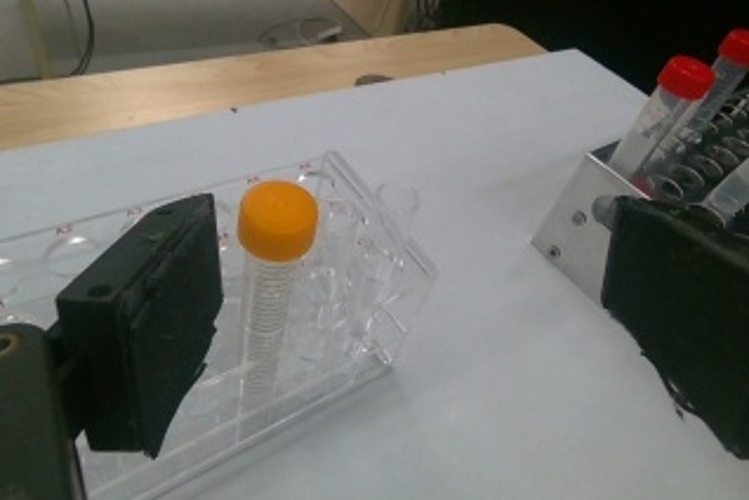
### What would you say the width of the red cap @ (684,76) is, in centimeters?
1.9 centimeters

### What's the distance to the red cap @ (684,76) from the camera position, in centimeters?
22.9 centimeters

